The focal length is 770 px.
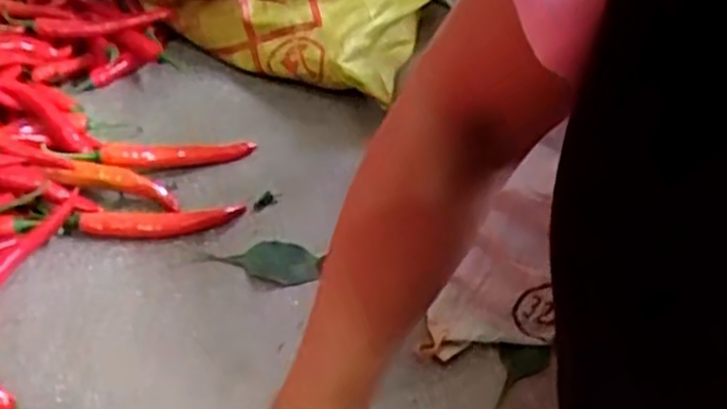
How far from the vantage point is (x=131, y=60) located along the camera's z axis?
30.54 inches

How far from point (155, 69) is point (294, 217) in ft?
0.765

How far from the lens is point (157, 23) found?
2.647 feet

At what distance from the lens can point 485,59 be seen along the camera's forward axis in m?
0.354

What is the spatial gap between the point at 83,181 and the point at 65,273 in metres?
0.083

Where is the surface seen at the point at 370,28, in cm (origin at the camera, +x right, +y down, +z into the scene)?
(0.8, -18.5, 81.2)

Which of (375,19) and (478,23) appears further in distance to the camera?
(375,19)

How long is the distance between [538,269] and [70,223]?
0.382m

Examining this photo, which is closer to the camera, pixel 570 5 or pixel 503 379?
pixel 570 5

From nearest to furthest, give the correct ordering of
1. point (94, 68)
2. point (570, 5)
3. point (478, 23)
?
point (570, 5) < point (478, 23) < point (94, 68)

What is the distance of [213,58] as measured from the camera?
823 millimetres

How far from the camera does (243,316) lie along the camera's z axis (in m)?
0.610

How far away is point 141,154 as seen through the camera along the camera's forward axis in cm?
68.6

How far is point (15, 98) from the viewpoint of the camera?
0.669m

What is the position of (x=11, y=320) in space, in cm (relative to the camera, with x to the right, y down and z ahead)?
(-26.5, 8.7, 58.1)

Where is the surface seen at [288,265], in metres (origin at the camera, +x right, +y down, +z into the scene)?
(-0.063, 0.051, 0.644)

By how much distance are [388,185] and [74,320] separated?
329 mm

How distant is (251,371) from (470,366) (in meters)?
0.165

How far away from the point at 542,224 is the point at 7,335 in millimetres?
405

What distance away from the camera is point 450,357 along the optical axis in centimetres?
58.4

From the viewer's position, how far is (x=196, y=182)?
2.280 ft

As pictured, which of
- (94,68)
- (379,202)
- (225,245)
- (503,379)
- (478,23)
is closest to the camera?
(478,23)

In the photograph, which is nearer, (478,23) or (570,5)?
(570,5)
